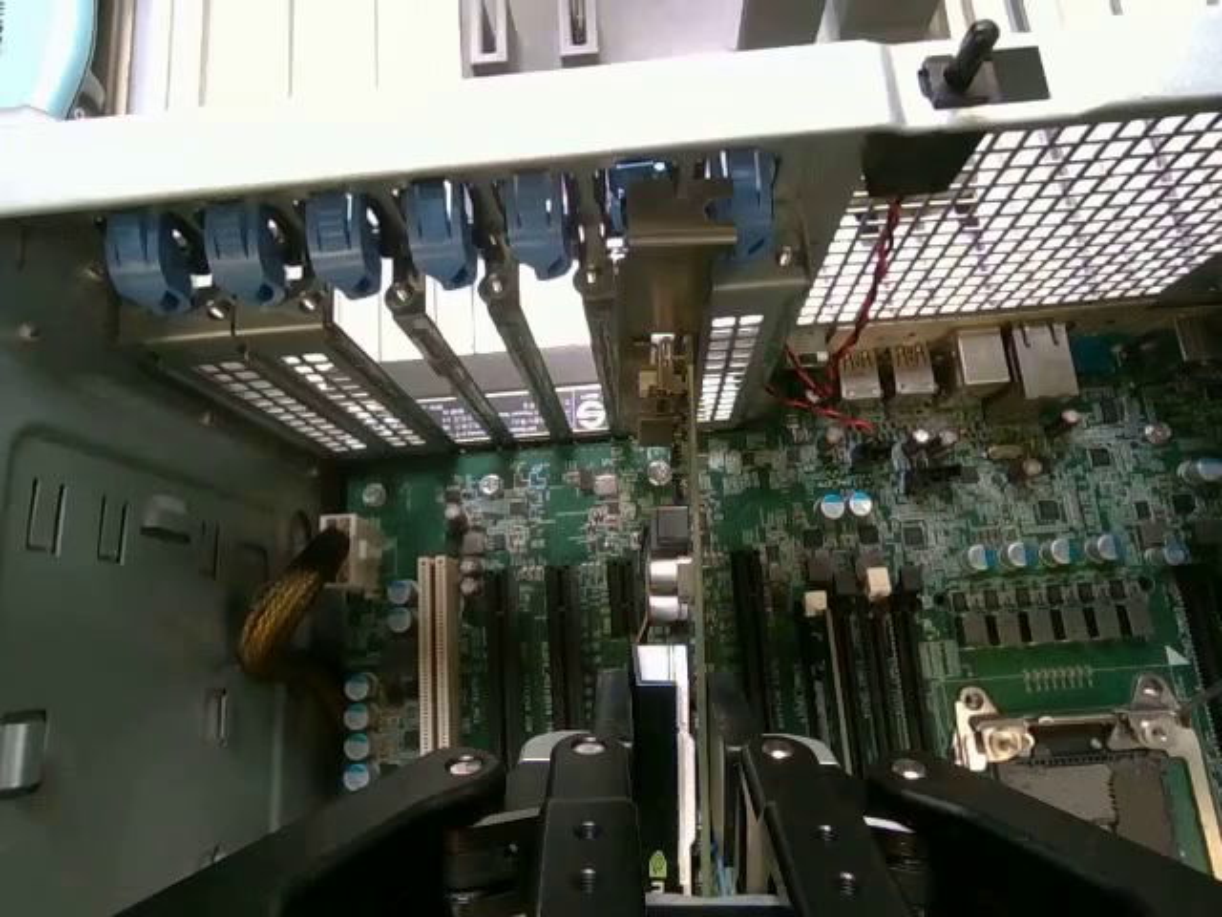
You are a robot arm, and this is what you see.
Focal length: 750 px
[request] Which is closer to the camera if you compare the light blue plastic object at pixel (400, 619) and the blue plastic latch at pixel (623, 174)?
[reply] the blue plastic latch
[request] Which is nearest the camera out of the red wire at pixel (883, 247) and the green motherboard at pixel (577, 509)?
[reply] the red wire
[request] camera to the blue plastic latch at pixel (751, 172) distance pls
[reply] 14.3 centimetres
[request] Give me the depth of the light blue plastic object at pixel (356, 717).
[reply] 23.9 centimetres
